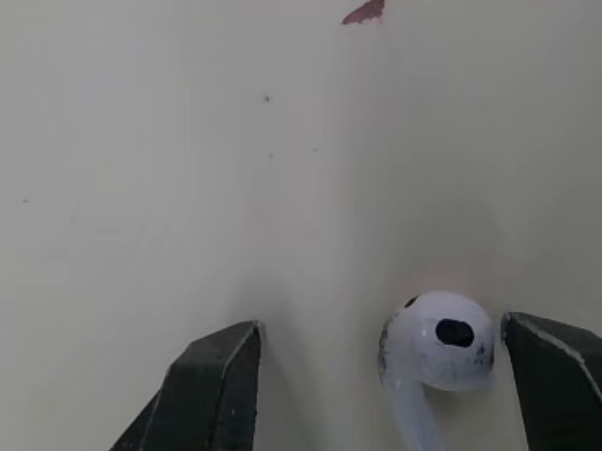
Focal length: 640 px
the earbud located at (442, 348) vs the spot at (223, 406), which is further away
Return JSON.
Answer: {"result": "earbud located at (442, 348)"}
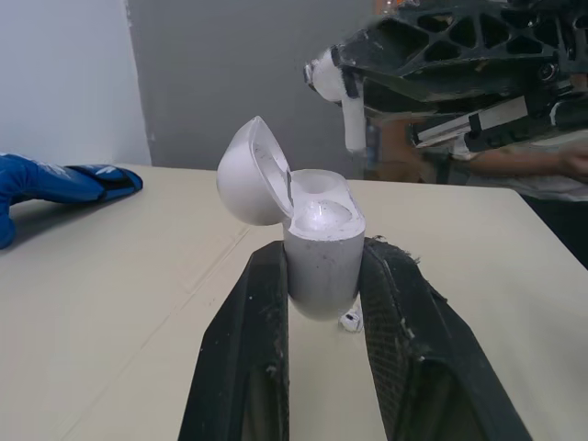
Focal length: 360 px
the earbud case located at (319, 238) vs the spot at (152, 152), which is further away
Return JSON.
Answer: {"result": "spot at (152, 152)"}
